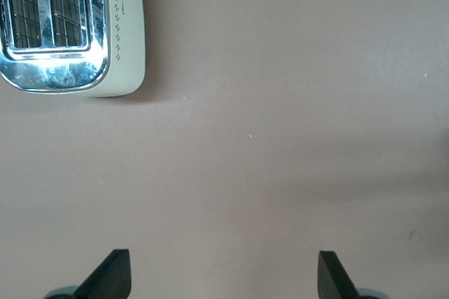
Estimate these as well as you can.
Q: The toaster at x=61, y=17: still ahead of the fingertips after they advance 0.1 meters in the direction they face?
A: Yes.
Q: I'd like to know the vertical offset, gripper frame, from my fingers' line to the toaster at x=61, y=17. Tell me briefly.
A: Looks like 0.215 meters up.
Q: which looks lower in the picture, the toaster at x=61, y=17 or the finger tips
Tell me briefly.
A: The finger tips are lower in the picture.
